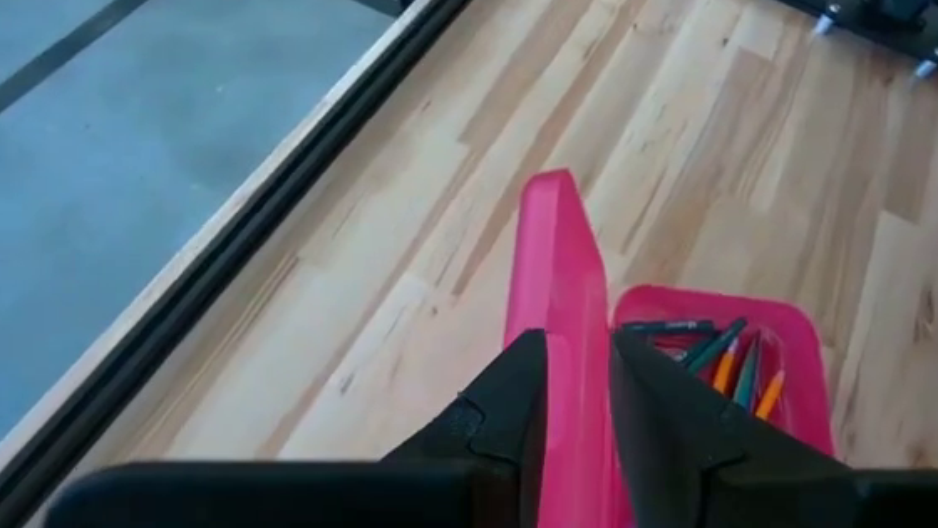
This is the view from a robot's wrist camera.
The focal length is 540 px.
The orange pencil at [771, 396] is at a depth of 37 cm.
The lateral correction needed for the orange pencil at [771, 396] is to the right.
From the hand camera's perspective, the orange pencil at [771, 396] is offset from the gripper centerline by 16 cm down.
